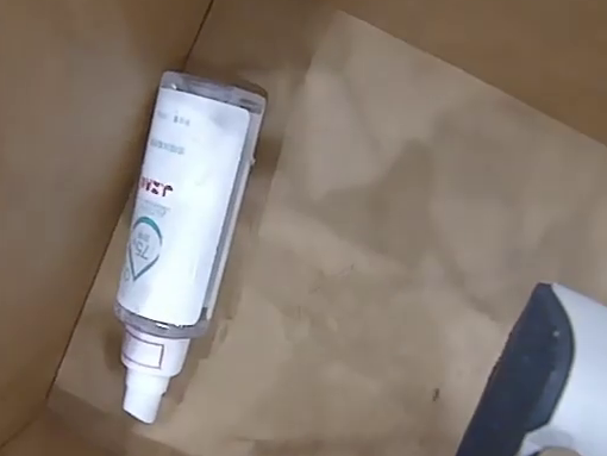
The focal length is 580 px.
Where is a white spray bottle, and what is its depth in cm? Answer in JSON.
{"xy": [182, 226], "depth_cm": 20.8}
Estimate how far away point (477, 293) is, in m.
0.235
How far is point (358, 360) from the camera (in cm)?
24.9
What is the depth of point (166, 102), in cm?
20.2
